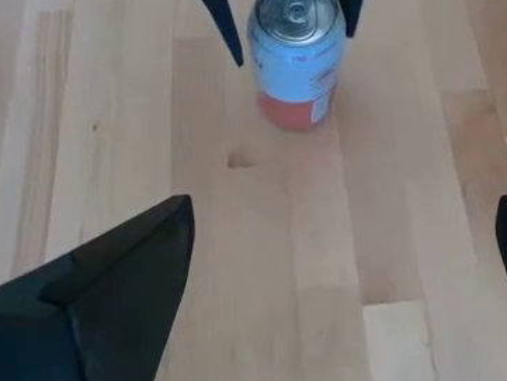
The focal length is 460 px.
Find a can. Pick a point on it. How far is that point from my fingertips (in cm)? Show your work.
Where the fingertips would meet: pixel (352, 224), depth ~ 10.9 cm
Can: pixel (297, 18), depth ~ 28.6 cm
Ahead = object depth - fingertip depth = 28.6 - 10.9 = 17.7 cm
Right of the fingertips ~ -1.7 cm
Down from the fingertips ~ -9.8 cm
Total distance = sqrt(ahead**2 + right**2 + down**2) = sqrt(17.7**2 + (-1.7)**2 + (-9.8)**2) = 20.3 cm
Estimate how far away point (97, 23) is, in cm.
42.7
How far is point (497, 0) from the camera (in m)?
0.45
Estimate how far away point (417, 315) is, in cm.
33.6
